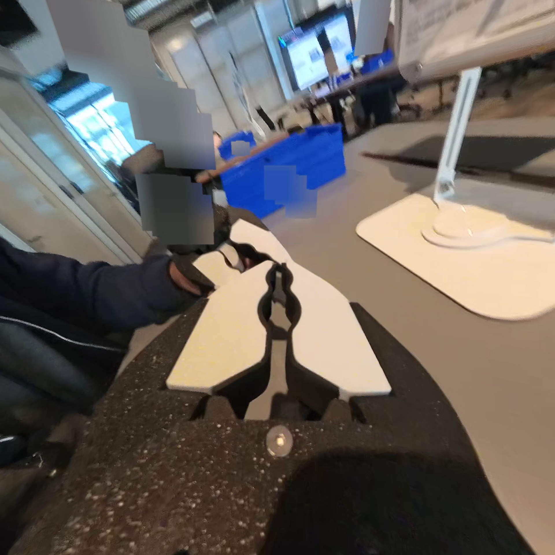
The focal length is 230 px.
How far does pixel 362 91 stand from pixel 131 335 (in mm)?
3171

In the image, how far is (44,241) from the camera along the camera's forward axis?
214.0 cm

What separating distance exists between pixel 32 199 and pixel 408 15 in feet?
10.590

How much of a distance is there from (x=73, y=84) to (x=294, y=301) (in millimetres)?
5702

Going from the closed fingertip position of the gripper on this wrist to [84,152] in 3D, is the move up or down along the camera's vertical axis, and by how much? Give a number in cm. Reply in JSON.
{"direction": "up", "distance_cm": 179.8}

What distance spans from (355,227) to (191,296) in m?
0.274

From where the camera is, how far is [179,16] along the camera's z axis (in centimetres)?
459.3

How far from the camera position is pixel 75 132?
3.925 m

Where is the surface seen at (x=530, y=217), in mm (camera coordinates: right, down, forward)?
(250, -59, 230)

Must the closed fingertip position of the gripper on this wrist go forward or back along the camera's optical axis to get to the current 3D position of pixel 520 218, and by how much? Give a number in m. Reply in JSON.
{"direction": "forward", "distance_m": 0.090}

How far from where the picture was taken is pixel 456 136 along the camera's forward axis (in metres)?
0.275

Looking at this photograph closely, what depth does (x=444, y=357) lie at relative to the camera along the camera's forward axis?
17.6 centimetres

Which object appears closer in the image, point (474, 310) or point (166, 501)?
point (166, 501)

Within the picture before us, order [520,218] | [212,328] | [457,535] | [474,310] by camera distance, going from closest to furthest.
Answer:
1. [457,535]
2. [212,328]
3. [474,310]
4. [520,218]

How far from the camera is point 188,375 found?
6.6 centimetres

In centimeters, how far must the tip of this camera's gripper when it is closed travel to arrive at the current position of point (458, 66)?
26.6

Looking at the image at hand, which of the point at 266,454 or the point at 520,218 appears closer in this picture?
the point at 266,454

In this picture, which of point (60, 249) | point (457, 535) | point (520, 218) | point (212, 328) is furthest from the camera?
point (60, 249)

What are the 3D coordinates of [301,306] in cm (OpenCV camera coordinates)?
(1.0, 1.2, 9.3)

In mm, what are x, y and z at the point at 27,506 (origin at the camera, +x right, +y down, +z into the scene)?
(-227, 208, 212)

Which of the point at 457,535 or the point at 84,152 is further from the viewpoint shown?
the point at 84,152

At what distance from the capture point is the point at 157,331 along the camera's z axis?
372mm

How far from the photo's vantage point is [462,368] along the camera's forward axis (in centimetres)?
16.6

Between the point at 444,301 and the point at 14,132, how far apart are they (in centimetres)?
377.5

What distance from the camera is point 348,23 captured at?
4.603 m

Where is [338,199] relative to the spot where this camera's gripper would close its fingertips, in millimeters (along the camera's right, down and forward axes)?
(118, -145, 314)

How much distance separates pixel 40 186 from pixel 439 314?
3.529m
